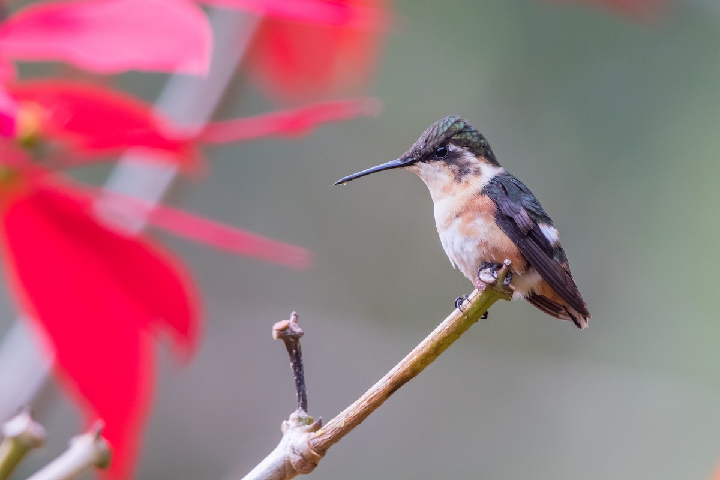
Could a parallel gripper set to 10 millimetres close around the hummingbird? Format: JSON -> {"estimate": false}
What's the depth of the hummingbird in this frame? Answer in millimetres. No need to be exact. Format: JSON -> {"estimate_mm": 257}
